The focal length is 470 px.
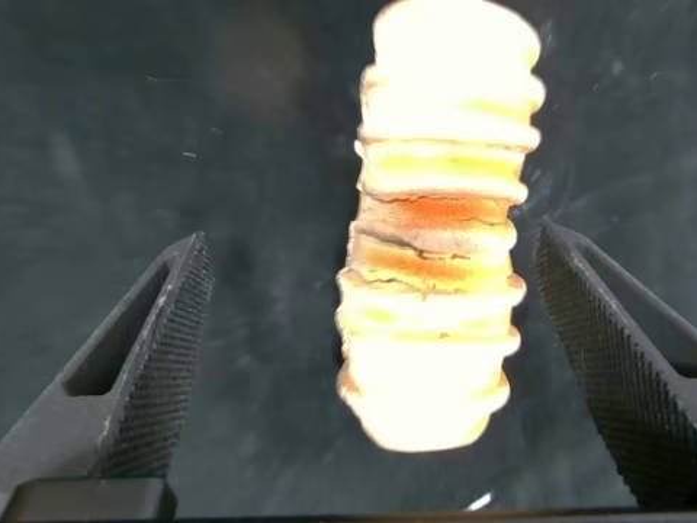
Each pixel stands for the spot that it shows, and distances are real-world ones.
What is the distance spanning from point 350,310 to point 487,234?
0.147 feet

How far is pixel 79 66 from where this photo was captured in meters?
0.13

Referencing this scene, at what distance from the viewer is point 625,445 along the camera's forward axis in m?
0.09

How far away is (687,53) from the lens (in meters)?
0.21

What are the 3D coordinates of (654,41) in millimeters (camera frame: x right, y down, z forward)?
(132, -96, 206)

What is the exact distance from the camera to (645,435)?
0.08 m

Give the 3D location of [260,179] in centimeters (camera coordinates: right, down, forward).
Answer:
(-2.9, -2.7, 15.1)

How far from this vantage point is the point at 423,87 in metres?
0.13

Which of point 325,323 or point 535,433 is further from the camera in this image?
point 535,433

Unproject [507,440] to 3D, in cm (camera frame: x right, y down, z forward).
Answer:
(7.2, 8.1, 21.5)

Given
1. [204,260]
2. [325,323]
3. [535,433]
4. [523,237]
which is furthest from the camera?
[535,433]

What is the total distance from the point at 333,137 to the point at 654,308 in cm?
10.6

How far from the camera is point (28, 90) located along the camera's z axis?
0.12 metres

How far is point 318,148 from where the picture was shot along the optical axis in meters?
0.16

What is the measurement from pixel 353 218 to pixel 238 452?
9.2 cm

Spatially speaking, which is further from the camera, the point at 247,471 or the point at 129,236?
the point at 247,471

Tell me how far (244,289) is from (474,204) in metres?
0.08

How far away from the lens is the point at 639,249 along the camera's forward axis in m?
0.23

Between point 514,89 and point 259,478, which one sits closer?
point 514,89

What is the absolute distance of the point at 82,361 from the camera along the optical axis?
0.09 m

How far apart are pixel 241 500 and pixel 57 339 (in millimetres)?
86

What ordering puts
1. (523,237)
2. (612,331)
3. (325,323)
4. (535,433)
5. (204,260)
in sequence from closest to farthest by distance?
(612,331) < (204,260) < (325,323) < (523,237) < (535,433)

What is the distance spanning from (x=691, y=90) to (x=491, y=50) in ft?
0.49
